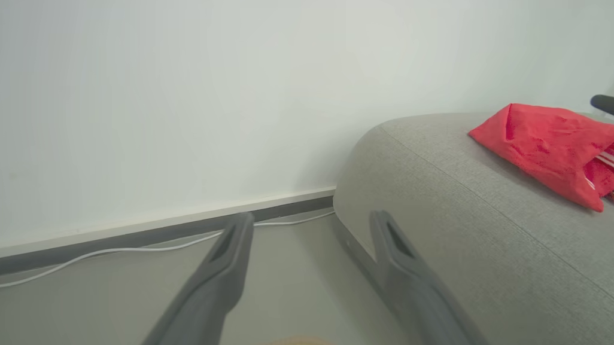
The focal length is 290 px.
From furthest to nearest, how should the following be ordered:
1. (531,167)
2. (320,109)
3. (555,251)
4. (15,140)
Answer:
(320,109)
(15,140)
(531,167)
(555,251)

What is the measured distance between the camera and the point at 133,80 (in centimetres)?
47.1

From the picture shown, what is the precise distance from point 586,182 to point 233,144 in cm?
57.8

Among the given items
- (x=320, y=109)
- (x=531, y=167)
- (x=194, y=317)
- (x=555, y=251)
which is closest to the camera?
(x=194, y=317)

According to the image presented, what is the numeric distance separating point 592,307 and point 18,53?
2.491 ft

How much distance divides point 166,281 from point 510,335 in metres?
0.580

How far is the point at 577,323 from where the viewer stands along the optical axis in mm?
278

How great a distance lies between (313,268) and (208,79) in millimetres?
446

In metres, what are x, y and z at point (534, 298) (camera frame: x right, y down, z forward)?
(0.267, 0.147, 0.313)

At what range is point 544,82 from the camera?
999 millimetres

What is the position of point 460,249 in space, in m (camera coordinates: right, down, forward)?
(0.216, 0.107, 0.392)

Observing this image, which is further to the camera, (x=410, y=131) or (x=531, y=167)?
(x=410, y=131)

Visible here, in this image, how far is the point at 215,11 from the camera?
0.468m

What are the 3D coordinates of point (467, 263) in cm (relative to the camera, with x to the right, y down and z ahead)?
(22.1, 12.5, 38.2)

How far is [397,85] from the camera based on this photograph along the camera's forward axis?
72.0 centimetres

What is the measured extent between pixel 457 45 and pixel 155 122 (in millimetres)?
706

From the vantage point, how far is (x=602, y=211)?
13.77 inches

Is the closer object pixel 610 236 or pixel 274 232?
pixel 610 236

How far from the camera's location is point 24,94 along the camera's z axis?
41.6cm

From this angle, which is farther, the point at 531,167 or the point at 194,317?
the point at 531,167

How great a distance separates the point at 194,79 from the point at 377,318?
0.571 metres

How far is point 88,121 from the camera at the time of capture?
0.474 m

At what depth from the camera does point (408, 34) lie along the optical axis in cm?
64.7
